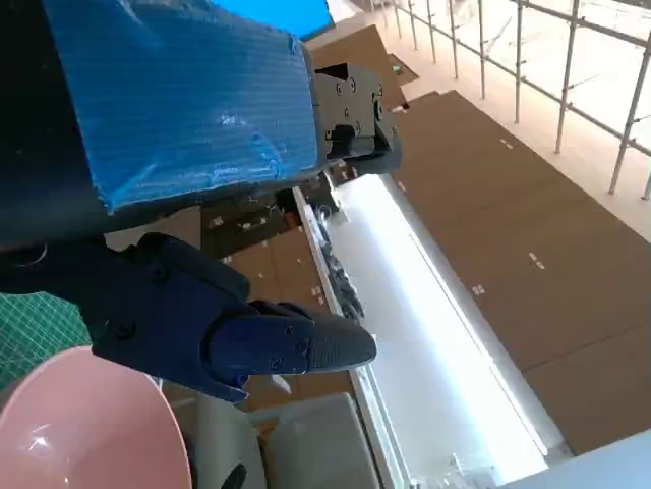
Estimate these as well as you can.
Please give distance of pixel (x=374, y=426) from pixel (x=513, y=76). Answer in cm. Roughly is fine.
Roughly 327 centimetres.
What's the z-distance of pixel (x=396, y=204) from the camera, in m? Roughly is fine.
About 2.79 metres.
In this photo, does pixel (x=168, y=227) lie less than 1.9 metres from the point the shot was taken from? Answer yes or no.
No.
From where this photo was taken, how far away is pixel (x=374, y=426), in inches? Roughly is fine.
Estimated at 62 inches.
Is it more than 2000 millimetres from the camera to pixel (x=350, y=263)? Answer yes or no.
Yes.
